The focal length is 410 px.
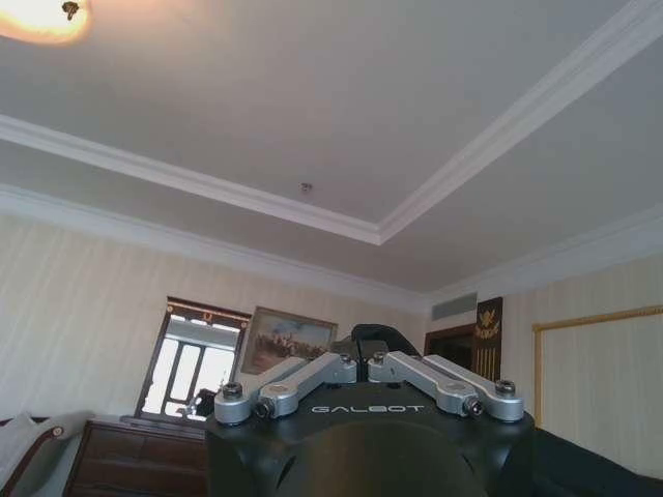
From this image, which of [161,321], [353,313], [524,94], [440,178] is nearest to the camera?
[524,94]

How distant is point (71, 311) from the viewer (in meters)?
3.274

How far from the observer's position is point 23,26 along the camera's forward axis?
1259 mm

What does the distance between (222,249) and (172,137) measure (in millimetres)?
1476

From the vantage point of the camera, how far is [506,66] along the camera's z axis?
1603 millimetres

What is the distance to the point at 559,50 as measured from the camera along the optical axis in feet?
4.914

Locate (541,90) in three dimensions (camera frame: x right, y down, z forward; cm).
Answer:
(84.8, -65.9, 164.6)

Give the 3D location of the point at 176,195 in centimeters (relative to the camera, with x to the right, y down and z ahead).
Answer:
(-111.9, -41.6, 293.3)

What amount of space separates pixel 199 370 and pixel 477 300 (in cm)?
240.3

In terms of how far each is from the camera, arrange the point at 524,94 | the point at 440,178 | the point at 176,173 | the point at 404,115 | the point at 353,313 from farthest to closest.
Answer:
the point at 353,313 → the point at 176,173 → the point at 440,178 → the point at 404,115 → the point at 524,94

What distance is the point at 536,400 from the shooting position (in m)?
2.561

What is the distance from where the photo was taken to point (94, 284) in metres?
3.379

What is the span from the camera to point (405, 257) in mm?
3358

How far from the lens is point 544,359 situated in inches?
102.27

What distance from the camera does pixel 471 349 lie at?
338.5 cm

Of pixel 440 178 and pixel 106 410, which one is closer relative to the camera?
pixel 440 178

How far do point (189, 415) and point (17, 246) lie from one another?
76.74 inches

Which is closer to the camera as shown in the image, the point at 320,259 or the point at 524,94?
the point at 524,94

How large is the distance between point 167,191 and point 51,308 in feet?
4.671

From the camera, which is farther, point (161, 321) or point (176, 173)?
point (161, 321)

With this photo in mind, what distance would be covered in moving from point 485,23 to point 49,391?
3668mm

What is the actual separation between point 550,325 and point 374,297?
5.869ft

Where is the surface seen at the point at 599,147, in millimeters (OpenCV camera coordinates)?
(1157, -457, 1755)
